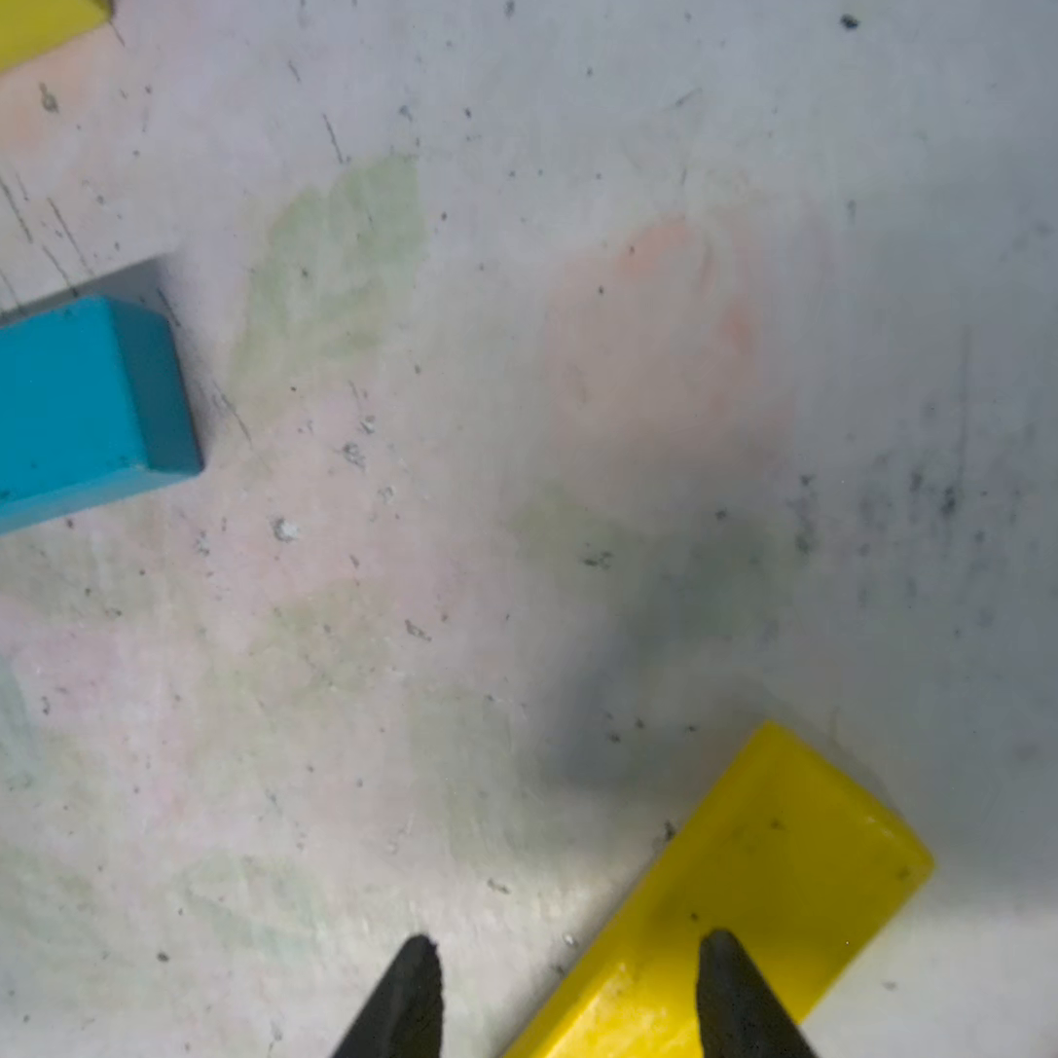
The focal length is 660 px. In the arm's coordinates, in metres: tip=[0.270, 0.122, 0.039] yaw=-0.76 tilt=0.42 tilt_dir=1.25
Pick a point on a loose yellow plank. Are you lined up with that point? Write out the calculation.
Loose yellow plank: pixel (775, 893)
Spot straight below the gripper: (587, 857)
Gap right in the image ≈ 0.033 m
Gap up in the image ≈ 0.002 m
Image right, in the arm's axes = (cos(yaw), sin(yaw)) = (cos(-0.76), sin(-0.76)) = (0.725, -0.689)
Image up, in the arm's axes = (-sin(yaw), cos(yaw)) = (0.689, 0.725)
Move = gap right × image right + gap up × image up = 0.033 × (0.725, -0.689) + 0.002 × (0.689, 0.725) = (0.025, -0.021) m
Goal = tip + move = (0.270, 0.122) + (0.025, -0.021) = (0.295, 0.101) m
Length of the move = √(0.025² + (-0.021)²) = 0.033 m
Lined up (within 0.02 m)? 0.033 ≥ 0.02, so no
